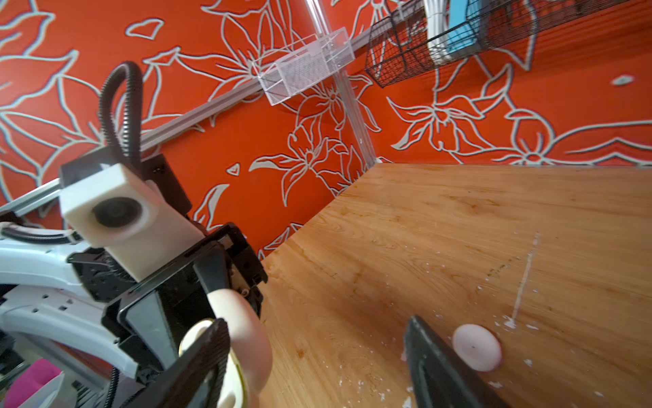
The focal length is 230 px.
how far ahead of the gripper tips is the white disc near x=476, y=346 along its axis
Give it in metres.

0.106

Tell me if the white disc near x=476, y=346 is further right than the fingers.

Yes

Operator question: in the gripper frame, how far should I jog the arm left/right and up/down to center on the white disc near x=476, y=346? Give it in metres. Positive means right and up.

(0.193, -0.186)

